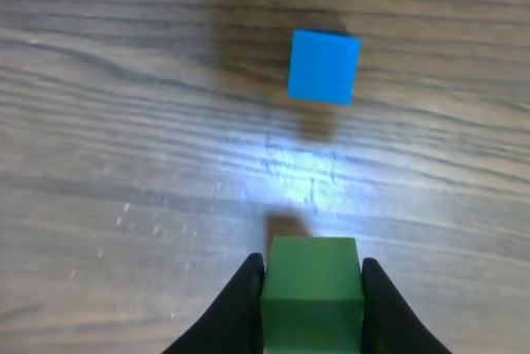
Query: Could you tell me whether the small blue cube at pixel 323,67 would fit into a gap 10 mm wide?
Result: no
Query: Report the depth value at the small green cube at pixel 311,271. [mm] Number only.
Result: 88
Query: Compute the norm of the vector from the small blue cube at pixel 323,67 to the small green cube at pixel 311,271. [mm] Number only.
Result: 84
